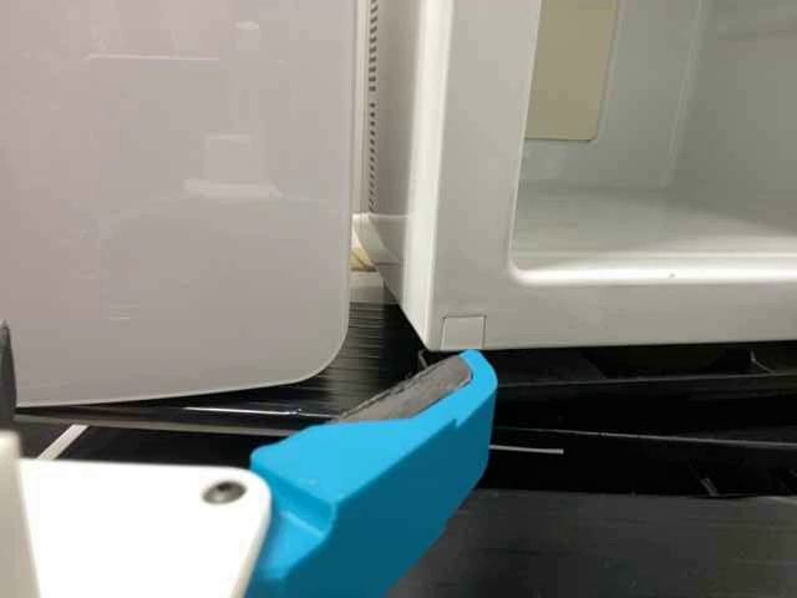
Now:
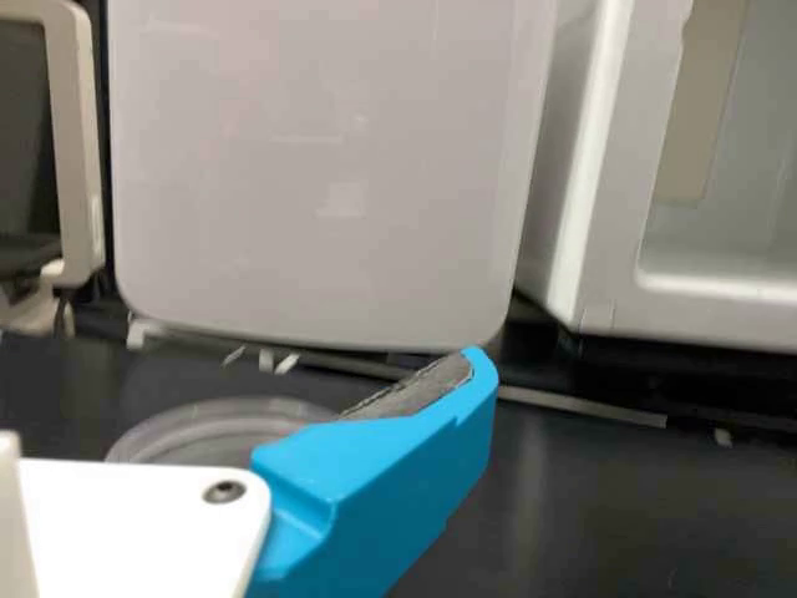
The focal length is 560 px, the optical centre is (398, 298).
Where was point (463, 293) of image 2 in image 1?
[282, 310]
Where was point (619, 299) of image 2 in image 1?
[489, 303]
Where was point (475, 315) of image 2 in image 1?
[302, 339]
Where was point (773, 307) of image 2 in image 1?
[687, 290]
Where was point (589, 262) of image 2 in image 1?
[443, 257]
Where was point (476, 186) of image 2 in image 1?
[272, 157]
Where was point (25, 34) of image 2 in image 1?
out of view
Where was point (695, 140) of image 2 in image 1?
[582, 62]
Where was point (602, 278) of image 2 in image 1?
[462, 278]
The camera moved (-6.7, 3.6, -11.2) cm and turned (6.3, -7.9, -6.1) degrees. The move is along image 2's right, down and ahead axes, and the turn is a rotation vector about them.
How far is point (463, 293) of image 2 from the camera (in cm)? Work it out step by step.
Match in image 1: (282, 310)
Lens distortion: small
Corrected for the turn = (282, 310) rotated by (-6.3, 7.9, 6.1) degrees = (356, 363)
Shift in x = 356 − 463 = -107 px
Pixels from centre = 356 − 398 = -42 px
Depth = (focal length × move right − pixels from centre × move ahead) / shift = (560 × (-6.7) − (-42) × (-11.2)) / (-107) = (-3752 − 470.4) / (-107) = -4222.4 / (-107) = 39.5 cm
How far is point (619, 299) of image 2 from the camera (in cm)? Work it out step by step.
Match in image 1: (489, 303)
Lens distortion: small
Corrected for the turn = (489, 303) rotated by (-6.3, 7.9, 6.1) degrees = (567, 380)
Shift in y = 380 − 299 = 81 px
Pixels from centre = 380 − 298 = 82 px
Depth = (focal length × move down − pixels from centre × move ahead) / shift = (560 × 3.6 − 82 × (-11.2)) / 81 = (2016 − (-918.4)) / 81 = 2934.4 / 81 = 36.2 cm
